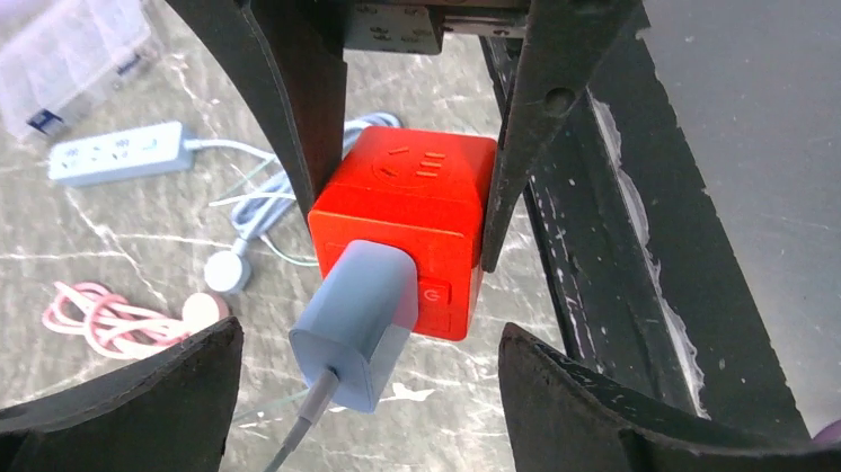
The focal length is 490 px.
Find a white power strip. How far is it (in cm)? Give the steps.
Pixel: (143, 151)
Opposite edges: (117, 132), (124, 178)
Size in pixels = sqrt((124 - 117)^2 + (178 - 132)^2) = 47 px
Actual size ≈ 4.8 cm
Distance from the camera = focal length * actual size / size in pixels = 490 * 4.8 / 47 = 50.0 cm
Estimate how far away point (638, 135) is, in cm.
37.3
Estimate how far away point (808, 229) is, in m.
0.325
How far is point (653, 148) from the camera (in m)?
0.367
